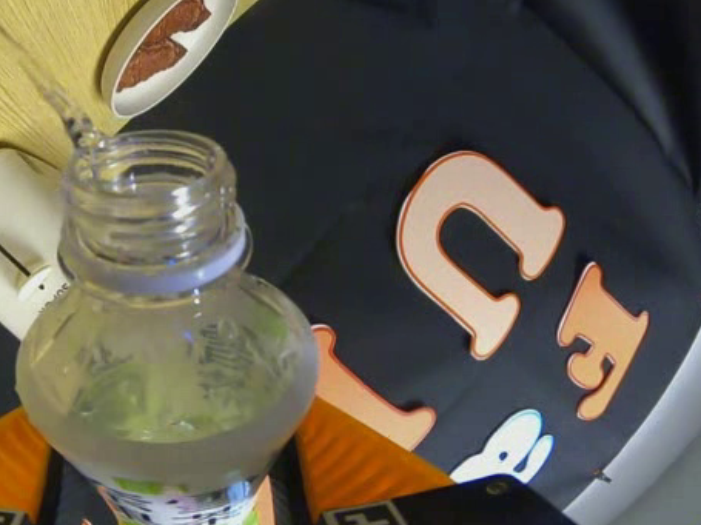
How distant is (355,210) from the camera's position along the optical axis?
2.449ft

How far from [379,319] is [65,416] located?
0.673 metres

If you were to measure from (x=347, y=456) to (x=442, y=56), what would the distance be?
0.874 metres

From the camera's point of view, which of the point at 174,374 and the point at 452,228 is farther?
the point at 452,228

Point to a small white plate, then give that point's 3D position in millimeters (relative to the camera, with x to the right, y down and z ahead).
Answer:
(171,42), at (-188, -280, 484)

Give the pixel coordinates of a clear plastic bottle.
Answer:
(168, 337)

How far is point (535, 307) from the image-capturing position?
880 mm

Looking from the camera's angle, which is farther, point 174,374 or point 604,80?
point 604,80

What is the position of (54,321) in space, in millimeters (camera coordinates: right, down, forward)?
(-58, 16, 89)

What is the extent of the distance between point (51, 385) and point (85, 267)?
3.5cm

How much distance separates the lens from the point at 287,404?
0.104 meters

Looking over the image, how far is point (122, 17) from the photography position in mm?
379

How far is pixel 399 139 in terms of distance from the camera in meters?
0.787

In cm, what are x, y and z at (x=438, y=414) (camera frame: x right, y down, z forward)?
(15.8, 28.4, 79.1)

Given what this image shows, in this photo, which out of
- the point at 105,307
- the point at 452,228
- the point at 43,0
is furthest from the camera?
the point at 452,228

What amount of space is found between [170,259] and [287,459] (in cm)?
6.9

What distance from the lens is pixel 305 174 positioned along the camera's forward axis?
0.721 meters

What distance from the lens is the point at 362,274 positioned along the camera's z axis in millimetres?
744

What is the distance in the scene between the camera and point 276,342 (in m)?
0.103
